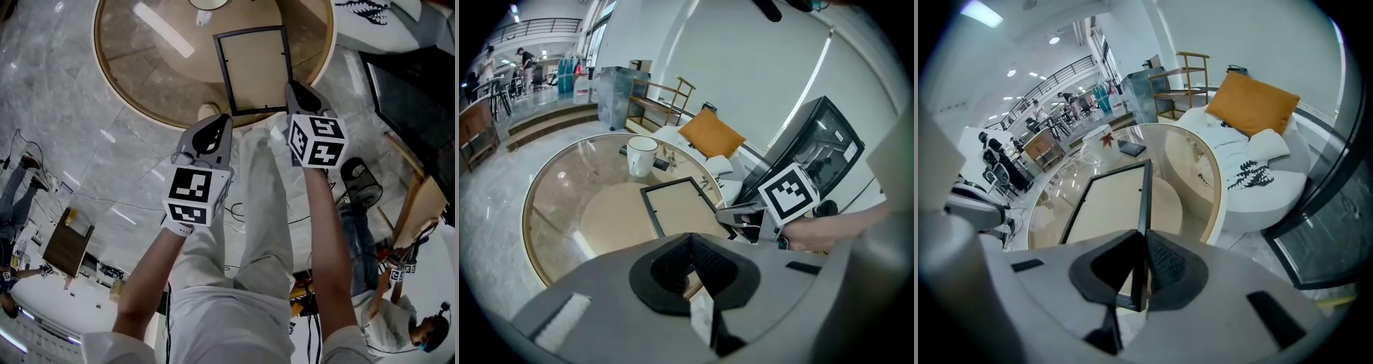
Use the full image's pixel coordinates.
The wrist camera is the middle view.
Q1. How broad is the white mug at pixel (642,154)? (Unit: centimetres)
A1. 6.6 centimetres wide.

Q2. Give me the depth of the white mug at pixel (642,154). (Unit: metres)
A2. 0.230 metres or so.

